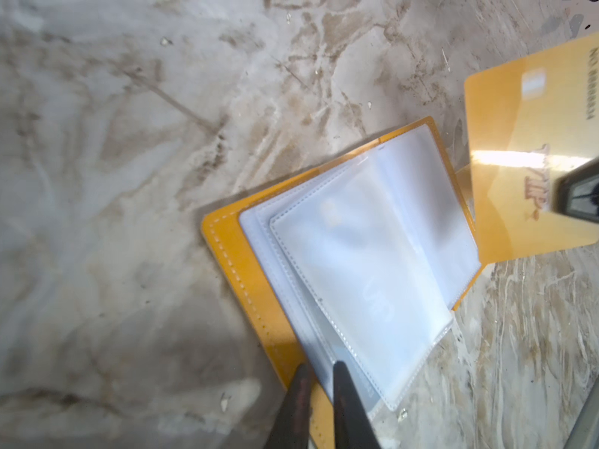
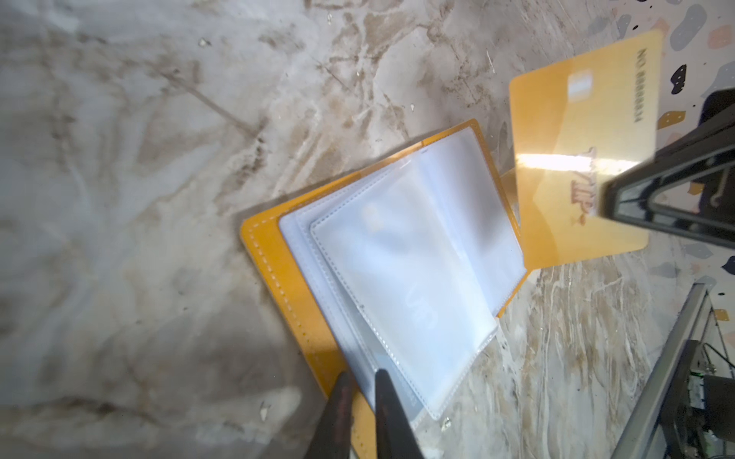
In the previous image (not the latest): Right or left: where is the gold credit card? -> Right
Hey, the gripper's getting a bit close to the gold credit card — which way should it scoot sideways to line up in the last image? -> Right
